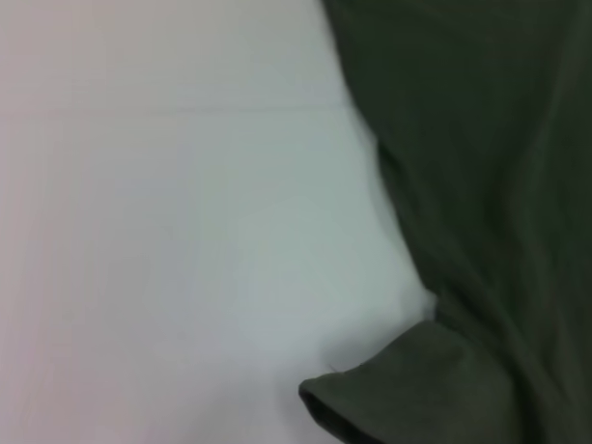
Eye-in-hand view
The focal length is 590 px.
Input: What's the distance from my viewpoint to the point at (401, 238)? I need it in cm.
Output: Approximately 34.0 centimeters.
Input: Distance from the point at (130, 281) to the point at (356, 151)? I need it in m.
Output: Roughly 0.159 meters in a straight line.
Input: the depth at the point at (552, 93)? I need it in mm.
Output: 408 millimeters, roughly.
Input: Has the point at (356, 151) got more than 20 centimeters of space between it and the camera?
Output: yes
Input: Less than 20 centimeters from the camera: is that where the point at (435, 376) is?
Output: no
